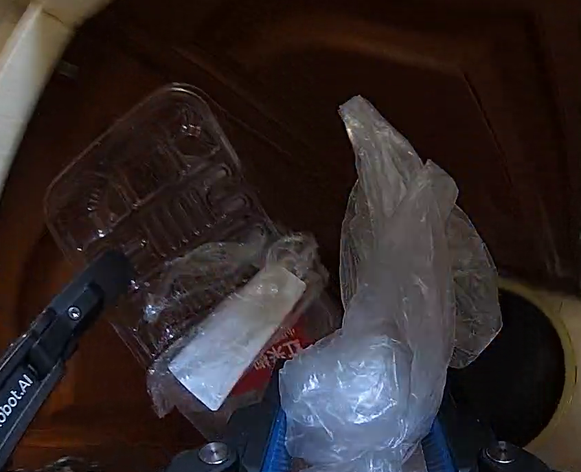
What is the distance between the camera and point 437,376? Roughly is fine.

~4in.

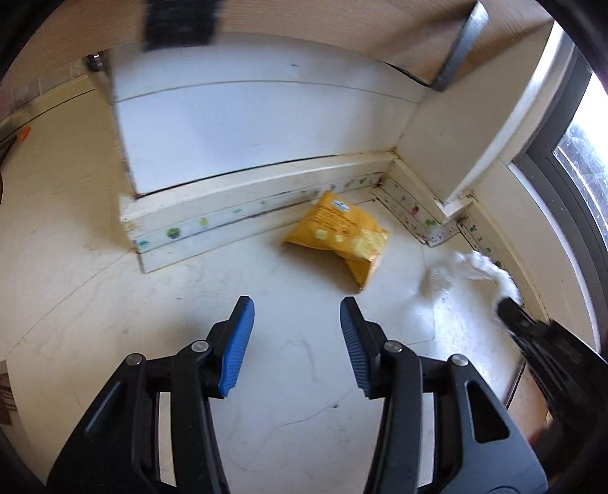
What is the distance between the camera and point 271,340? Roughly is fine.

~6in.

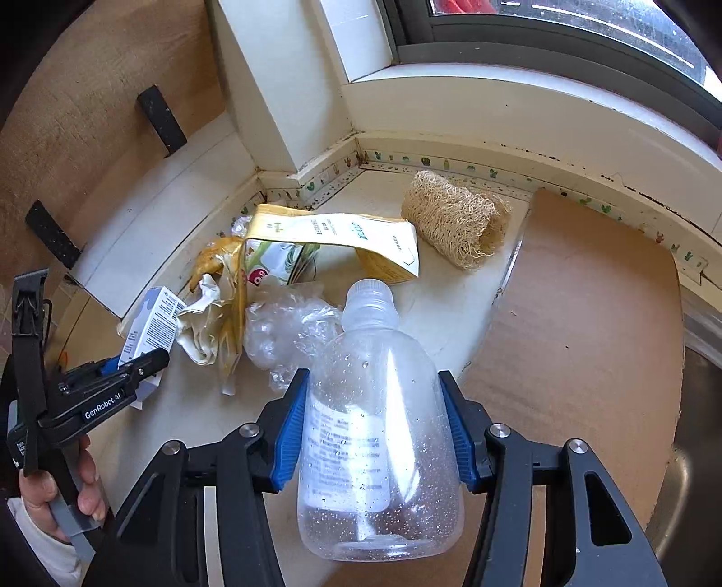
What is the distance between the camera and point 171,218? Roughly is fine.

~11in.

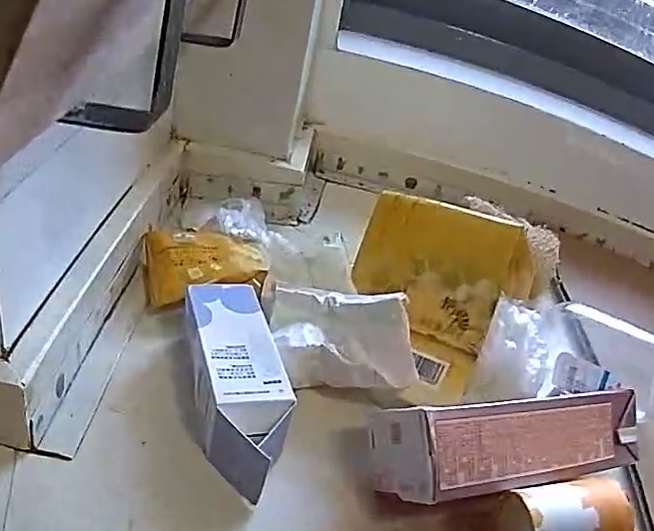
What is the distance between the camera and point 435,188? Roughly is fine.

~25in.

